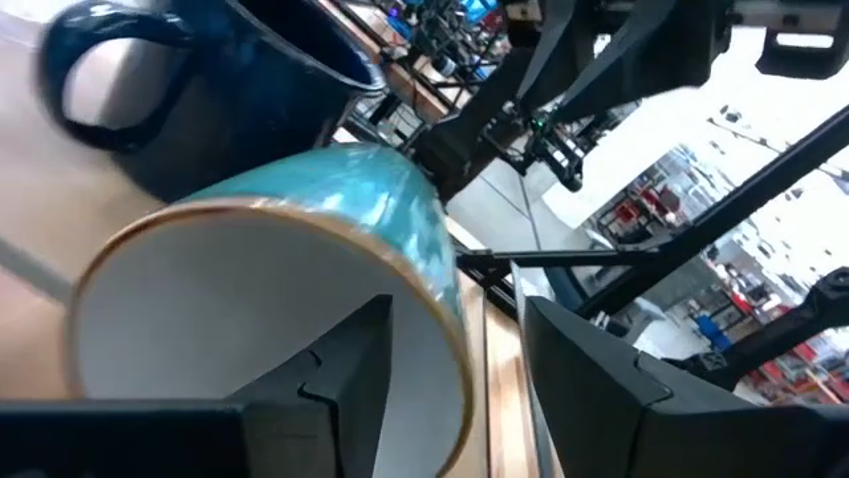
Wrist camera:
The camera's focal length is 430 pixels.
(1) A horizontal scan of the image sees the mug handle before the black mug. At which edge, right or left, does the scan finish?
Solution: Right.
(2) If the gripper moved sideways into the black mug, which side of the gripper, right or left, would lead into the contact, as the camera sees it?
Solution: Left.
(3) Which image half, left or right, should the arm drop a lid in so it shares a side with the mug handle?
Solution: Left.
